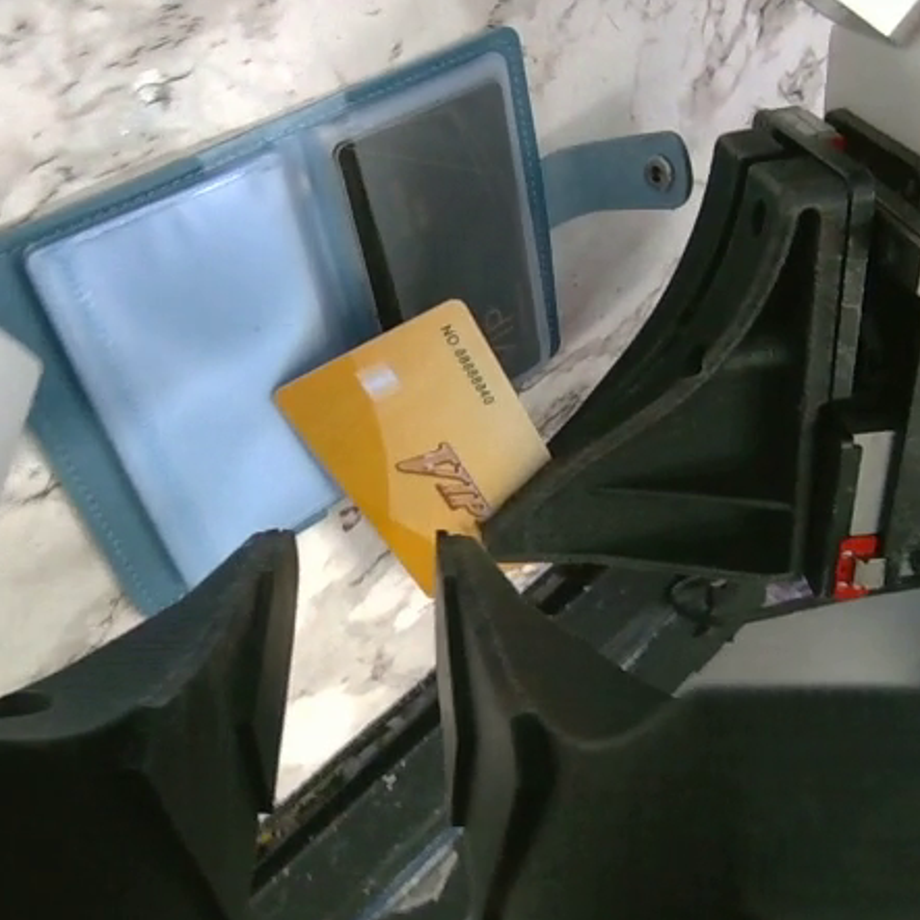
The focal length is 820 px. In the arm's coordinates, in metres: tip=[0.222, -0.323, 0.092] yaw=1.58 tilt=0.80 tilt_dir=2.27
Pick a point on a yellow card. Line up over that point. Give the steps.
Yellow card: pixel (416, 420)
Where the gripper would land: (202, 444)
Gap right in the image ≈ 0.050 m
Gap up in the image ≈ 0.001 m
Image right, in the arm's axes = (cos(yaw), sin(yaw)) = (cos(1.58), sin(1.58)) = (-0.009, 1.000)
Image up, in the arm's axes = (-sin(yaw), cos(yaw)) = (-1.000, -0.009)
Move = gap right × image right + gap up × image up = 0.050 × (-0.009, 1.000) + 0.001 × (-1.000, -0.009) = (-0.001, 0.050) m
New position = tip + move = (0.222, -0.323) + (-0.001, 0.050) = (0.221, -0.273) m
Length of the move = √((-0.001)² + 0.050²) = 0.050 m
Lined up already (within 0.02 m)? 0.050 ≥ 0.02, so no
